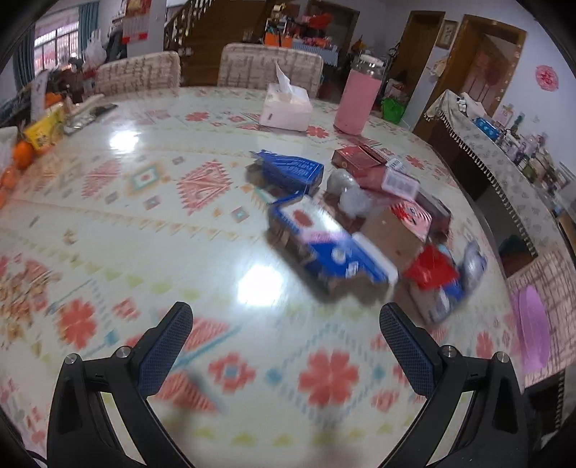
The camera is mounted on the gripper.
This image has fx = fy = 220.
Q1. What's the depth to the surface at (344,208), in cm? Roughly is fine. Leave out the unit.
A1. 24

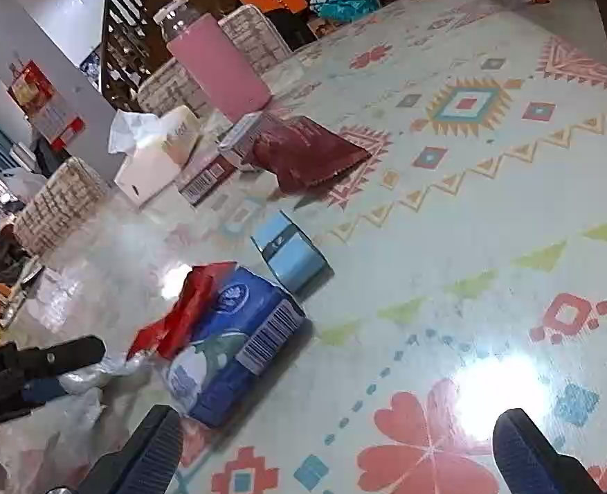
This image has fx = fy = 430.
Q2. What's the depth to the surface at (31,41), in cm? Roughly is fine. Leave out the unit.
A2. 231

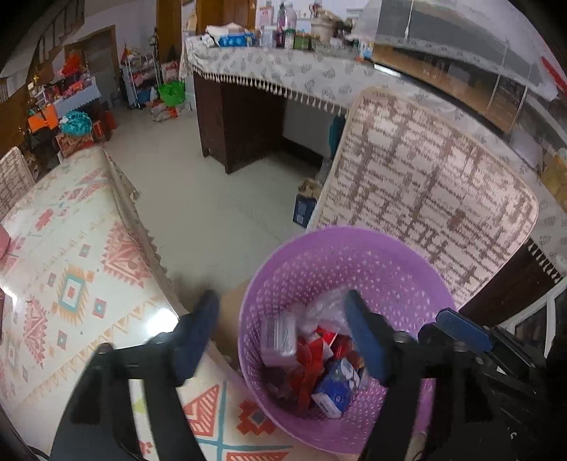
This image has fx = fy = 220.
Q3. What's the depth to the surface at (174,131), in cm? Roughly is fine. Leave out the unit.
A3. 194

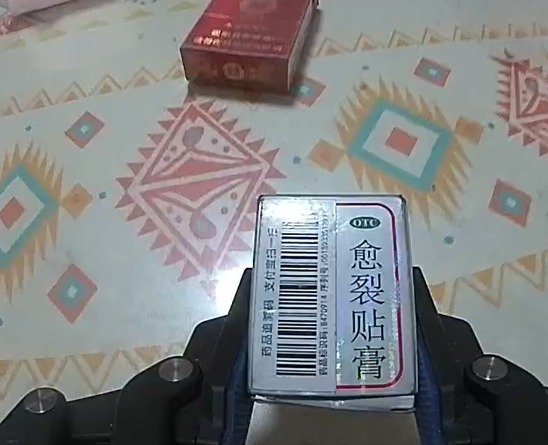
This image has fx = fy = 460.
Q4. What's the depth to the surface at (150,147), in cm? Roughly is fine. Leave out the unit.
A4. 21

